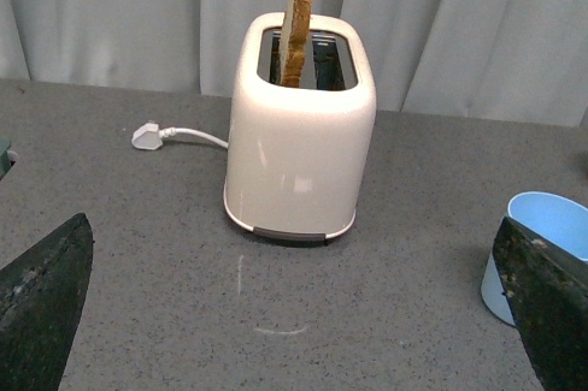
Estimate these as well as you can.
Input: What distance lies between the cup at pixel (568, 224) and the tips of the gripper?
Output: 421 millimeters
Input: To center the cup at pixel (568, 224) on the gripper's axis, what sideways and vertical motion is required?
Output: 274 millimeters to the right; 203 millimeters down
